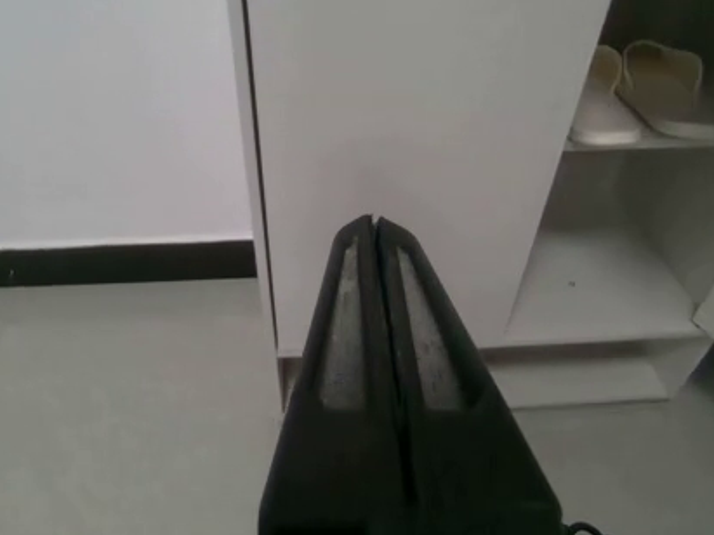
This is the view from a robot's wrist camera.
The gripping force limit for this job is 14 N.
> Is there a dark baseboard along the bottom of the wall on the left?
Yes, a dark baseboard runs along the bottom of the wall.
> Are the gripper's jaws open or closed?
The gripper's jaws are closed, with their tips together.
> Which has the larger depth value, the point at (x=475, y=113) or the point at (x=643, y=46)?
point at (x=643, y=46)
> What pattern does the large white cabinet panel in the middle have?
None, it is plain white
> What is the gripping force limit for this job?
The gripping force limit is 14 N.
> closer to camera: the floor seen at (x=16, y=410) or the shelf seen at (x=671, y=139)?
shelf
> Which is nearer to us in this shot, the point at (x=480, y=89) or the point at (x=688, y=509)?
point at (x=480, y=89)
